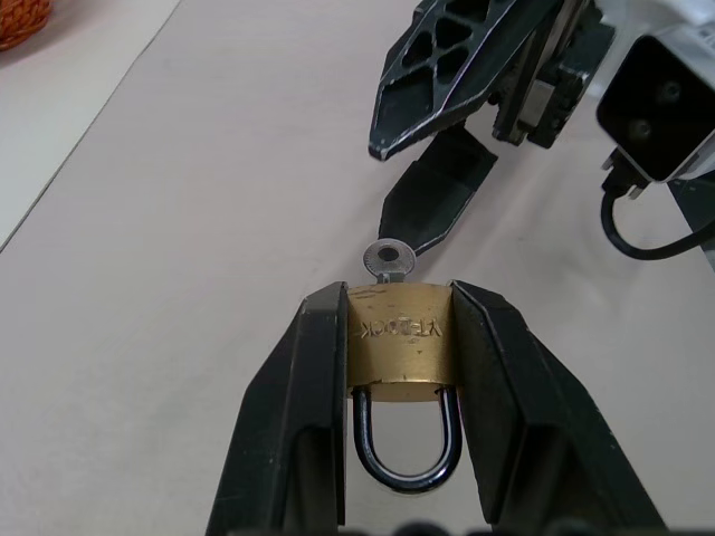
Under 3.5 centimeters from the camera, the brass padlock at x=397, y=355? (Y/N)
N.

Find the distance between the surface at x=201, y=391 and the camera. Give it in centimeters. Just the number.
20.3

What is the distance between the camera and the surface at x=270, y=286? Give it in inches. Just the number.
9.2

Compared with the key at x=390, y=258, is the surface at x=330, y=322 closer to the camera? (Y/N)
Y.

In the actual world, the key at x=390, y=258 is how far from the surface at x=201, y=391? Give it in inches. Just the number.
5.3

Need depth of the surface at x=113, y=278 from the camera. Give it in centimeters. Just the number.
24.2

